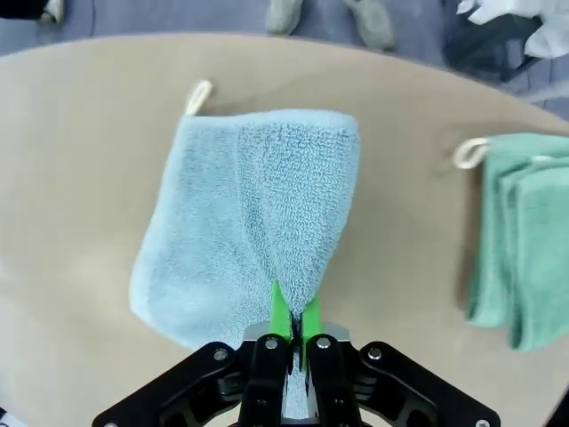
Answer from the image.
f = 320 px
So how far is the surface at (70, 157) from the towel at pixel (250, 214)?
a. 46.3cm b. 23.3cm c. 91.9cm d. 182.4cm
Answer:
b. 23.3cm
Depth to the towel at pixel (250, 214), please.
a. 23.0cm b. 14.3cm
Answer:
b. 14.3cm
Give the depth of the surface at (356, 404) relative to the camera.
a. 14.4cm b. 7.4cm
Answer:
b. 7.4cm
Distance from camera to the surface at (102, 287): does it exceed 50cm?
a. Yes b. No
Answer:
b. No
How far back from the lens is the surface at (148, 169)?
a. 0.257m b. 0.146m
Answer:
a. 0.257m
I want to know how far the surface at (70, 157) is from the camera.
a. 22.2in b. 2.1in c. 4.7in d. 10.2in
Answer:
d. 10.2in
